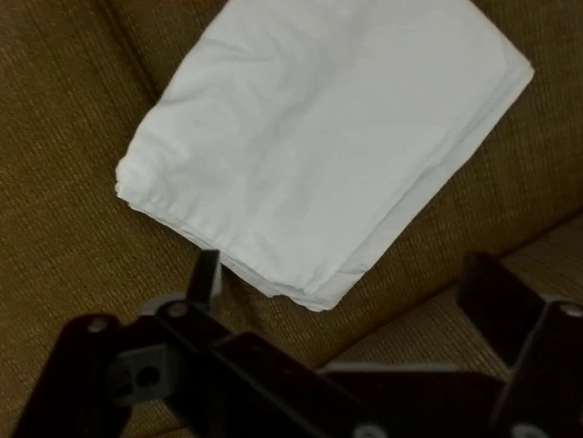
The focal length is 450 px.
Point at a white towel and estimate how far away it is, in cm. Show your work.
Pixel: (336, 101)
Edge pixels: (206, 30), (425, 203)
Size in pixels = sqrt((425 - 206)^2 + (203 - 30)^2) = 279 px
Physical size: about 19.7 cm
Depth = focal length * physical size / size in pixels = 450 * 19.7 / 279 = 31.8 cm
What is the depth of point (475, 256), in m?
0.152
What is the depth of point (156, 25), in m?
0.304
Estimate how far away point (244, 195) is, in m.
0.314
